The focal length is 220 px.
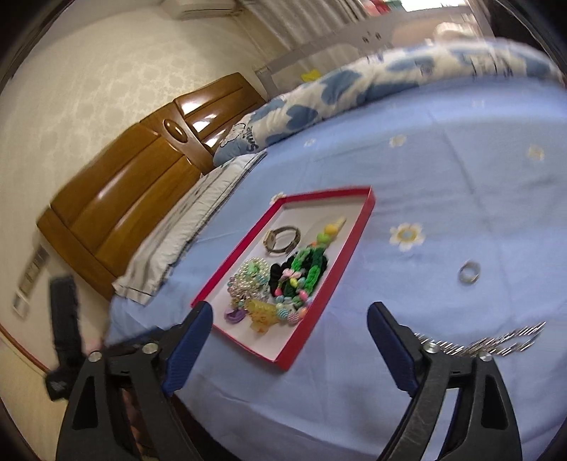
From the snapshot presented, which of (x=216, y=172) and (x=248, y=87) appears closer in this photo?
(x=216, y=172)

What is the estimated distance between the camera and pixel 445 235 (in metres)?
0.22

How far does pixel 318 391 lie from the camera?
17.0cm

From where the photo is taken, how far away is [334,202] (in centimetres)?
39.3

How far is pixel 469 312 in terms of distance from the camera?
0.467 feet

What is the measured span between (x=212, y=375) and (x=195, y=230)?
0.51 meters

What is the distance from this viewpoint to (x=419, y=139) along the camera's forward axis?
0.38 meters

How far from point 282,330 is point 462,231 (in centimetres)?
25.2

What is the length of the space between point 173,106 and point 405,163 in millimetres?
1328

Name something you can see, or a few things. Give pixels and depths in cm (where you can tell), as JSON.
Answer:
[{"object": "watch", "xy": [281, 239], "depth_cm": 39.8}, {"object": "grey-white pillow", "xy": [184, 227], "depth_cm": 65.3}, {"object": "silver chain", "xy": [496, 342]}, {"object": "silver ring", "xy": [469, 272]}, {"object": "wooden headboard", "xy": [124, 192], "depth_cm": 80.6}, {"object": "rolled blue-and-white quilt", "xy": [390, 78], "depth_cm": 60.7}]

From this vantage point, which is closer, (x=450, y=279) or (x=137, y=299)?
(x=450, y=279)

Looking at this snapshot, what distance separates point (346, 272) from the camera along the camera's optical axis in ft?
0.87

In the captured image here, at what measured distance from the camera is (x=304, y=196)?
43.3cm

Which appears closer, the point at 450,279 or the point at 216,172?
the point at 450,279

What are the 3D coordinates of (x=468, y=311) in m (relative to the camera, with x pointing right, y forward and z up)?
(0.168, 0.144, -0.065)

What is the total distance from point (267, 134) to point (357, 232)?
83.1 centimetres

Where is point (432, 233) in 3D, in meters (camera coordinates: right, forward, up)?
(0.181, 0.230, 0.011)

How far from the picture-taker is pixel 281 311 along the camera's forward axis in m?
0.25
